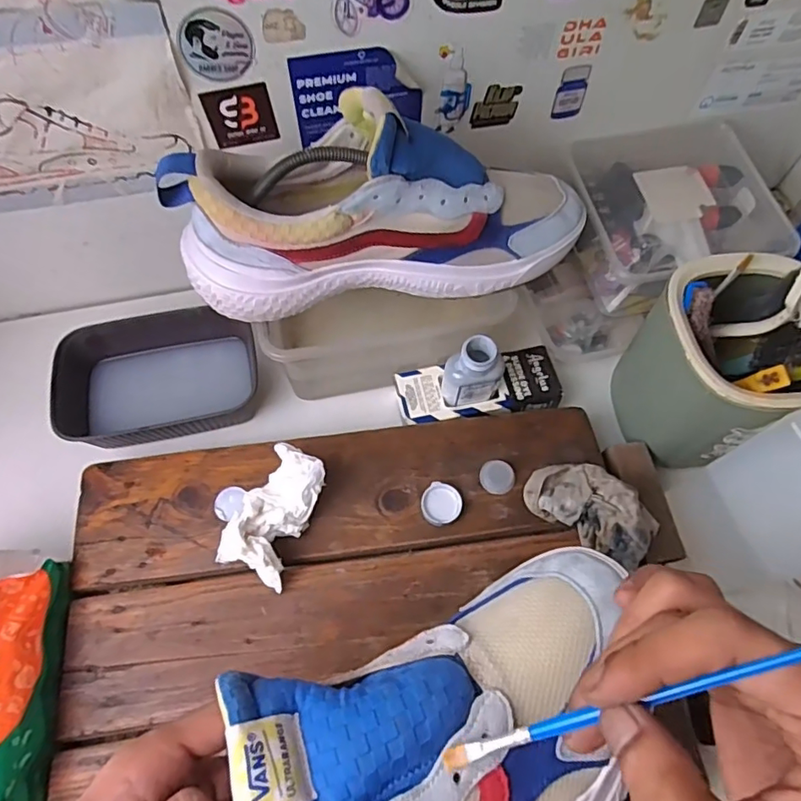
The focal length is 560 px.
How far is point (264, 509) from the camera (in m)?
0.382
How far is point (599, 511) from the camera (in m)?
0.391
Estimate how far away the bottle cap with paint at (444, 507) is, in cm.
42.7
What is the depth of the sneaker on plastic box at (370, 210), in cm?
39.0
